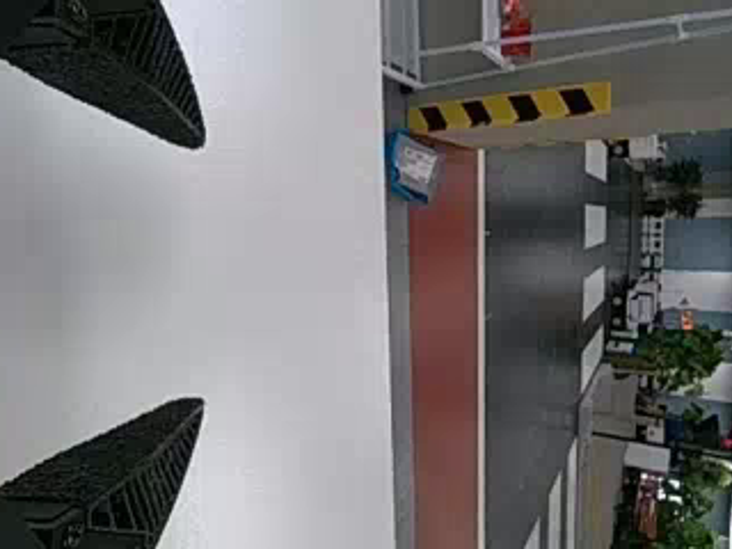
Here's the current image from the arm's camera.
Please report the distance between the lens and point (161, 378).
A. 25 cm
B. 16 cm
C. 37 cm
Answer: A
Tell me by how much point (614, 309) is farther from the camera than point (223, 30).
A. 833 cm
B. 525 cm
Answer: A
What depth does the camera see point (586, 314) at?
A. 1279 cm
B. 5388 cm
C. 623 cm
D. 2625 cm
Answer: C
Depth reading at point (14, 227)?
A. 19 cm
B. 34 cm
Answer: A
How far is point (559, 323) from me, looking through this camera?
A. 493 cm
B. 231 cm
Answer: A
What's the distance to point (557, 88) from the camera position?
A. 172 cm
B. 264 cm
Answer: A
